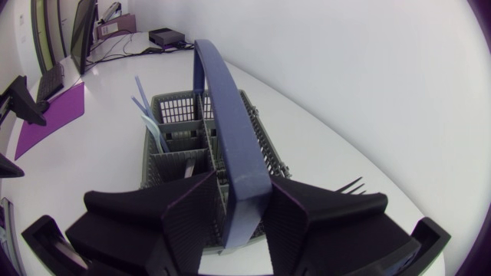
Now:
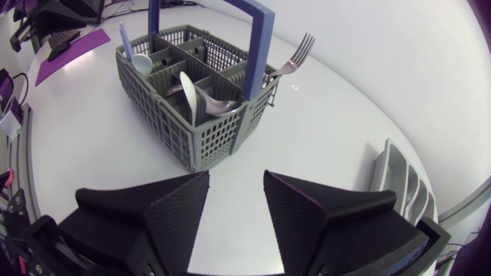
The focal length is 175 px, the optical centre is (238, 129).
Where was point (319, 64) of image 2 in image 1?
[361, 160]
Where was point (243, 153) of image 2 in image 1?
out of view
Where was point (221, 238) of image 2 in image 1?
out of view
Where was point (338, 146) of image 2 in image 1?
out of view
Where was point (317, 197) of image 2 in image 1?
on the gripper
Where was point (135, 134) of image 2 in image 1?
out of view
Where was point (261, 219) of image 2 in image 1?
out of view
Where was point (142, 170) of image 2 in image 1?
out of view
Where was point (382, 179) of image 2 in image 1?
out of view
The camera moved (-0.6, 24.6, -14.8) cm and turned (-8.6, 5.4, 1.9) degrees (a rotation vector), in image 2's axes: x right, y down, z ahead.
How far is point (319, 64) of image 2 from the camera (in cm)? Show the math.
In image 1: (361, 160)
Lens distortion: too large to triangulate
Depth ≈ 55.3 cm
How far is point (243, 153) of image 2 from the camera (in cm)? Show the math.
In image 1: out of view, so can't triangulate
Depth ≈ 27.4 cm
